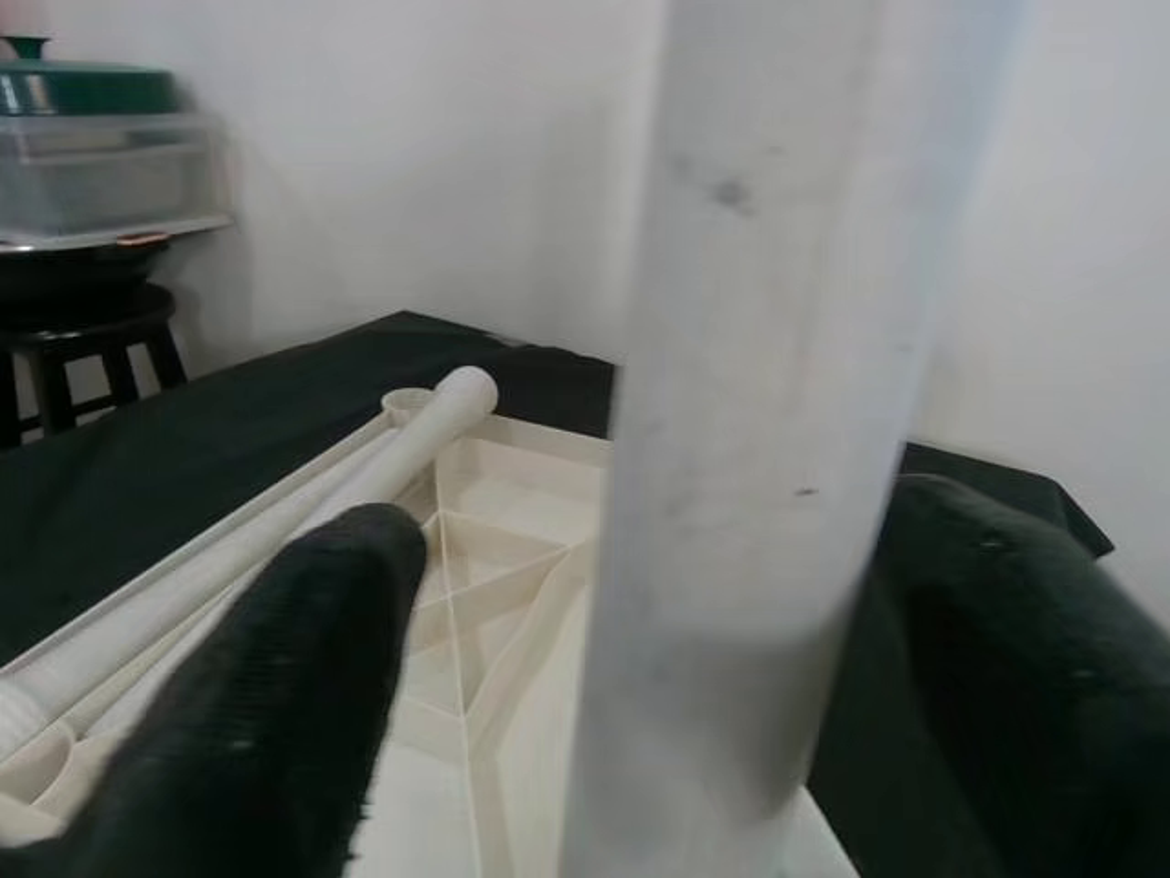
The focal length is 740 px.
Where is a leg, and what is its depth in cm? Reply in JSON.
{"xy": [768, 458], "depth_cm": 7.1}
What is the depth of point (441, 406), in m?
0.584
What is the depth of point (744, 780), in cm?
8.8
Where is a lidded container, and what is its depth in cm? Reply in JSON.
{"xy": [90, 147], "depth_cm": 81.6}
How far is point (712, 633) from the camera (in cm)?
7.7
